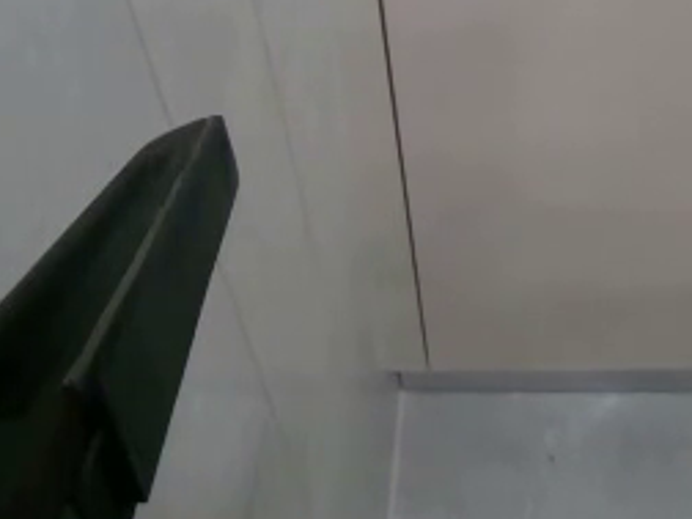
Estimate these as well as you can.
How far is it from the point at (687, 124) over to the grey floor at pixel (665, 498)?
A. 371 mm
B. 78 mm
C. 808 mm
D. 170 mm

A

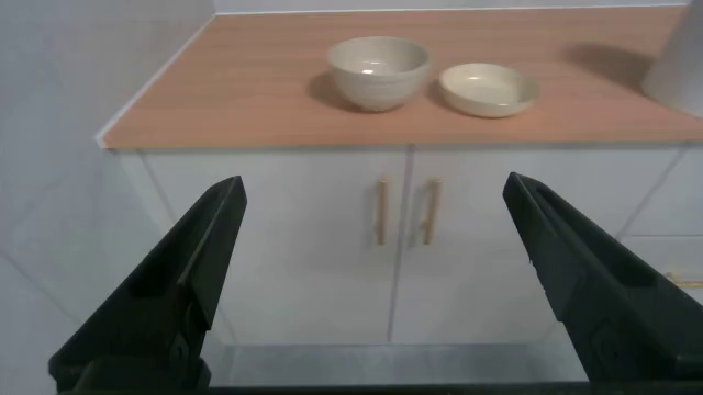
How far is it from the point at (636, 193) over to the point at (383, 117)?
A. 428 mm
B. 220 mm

A

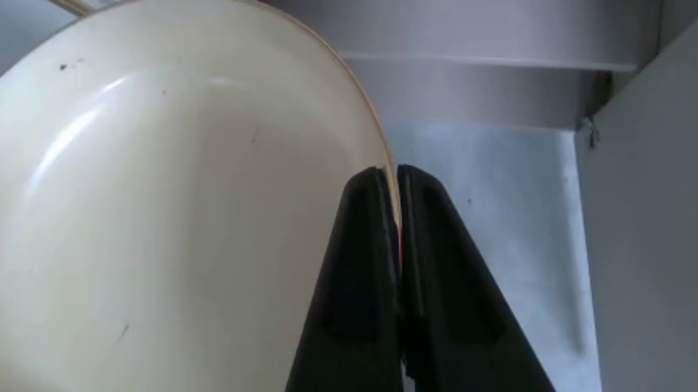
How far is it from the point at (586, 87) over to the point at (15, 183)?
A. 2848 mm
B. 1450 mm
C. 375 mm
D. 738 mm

D

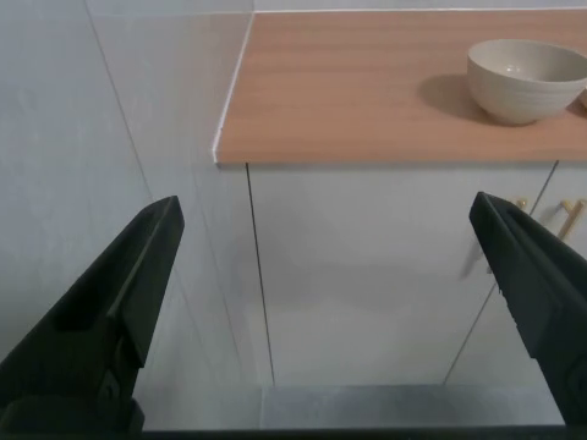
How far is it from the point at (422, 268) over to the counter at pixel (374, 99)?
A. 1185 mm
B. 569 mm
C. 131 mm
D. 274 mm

D

